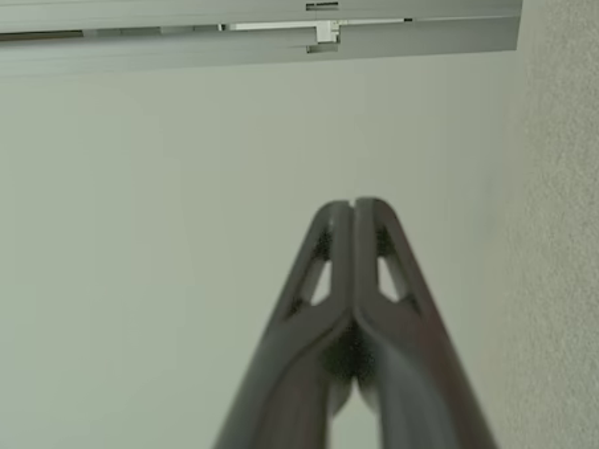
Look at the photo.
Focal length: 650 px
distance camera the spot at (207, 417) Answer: Around 110 centimetres.
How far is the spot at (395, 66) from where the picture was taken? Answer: Around 73 centimetres.
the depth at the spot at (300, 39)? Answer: Around 72 centimetres.
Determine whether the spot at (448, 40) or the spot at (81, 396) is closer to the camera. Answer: The spot at (448, 40).
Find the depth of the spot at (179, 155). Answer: Around 80 centimetres.
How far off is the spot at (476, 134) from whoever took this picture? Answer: Around 79 centimetres.
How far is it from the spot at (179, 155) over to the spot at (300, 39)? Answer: Around 21 centimetres.
